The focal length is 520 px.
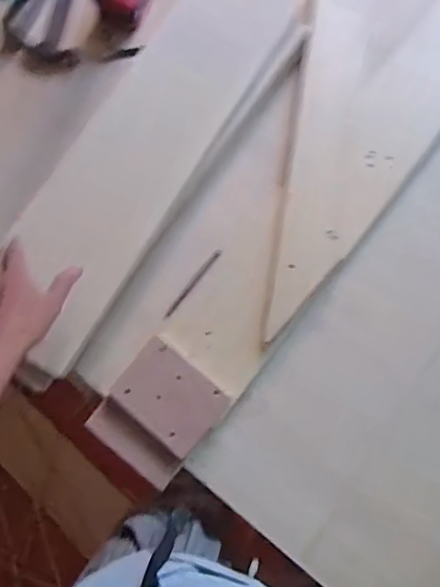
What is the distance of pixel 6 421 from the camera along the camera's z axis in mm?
1429

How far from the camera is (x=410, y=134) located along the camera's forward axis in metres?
0.787

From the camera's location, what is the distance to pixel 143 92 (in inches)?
32.73

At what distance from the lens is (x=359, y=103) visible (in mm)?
802

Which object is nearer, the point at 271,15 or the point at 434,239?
the point at 434,239

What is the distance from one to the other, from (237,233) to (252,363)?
7.82 inches

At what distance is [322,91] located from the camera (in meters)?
0.806

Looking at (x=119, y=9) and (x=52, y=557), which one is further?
(x=52, y=557)

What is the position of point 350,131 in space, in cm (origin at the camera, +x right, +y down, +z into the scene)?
(21.2, -26.2, 79.5)

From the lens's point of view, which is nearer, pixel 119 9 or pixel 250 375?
pixel 250 375

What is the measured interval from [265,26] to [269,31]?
0.013m

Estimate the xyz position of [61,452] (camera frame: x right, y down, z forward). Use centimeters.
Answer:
(-38.3, 39.4, 146.0)

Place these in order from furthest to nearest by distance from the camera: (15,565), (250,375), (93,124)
(15,565) > (93,124) > (250,375)

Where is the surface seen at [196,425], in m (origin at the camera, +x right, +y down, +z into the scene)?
(-0.024, 0.176, 0.743)

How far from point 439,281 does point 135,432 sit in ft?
1.612

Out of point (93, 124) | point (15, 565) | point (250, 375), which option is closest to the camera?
point (250, 375)

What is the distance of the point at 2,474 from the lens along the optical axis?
4.736 feet

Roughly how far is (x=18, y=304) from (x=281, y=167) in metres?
0.407

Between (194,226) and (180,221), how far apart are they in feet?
0.075

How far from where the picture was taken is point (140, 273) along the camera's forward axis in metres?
0.811

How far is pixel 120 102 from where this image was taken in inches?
32.88

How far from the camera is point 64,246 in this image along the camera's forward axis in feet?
2.654

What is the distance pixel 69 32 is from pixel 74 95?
0.117 meters
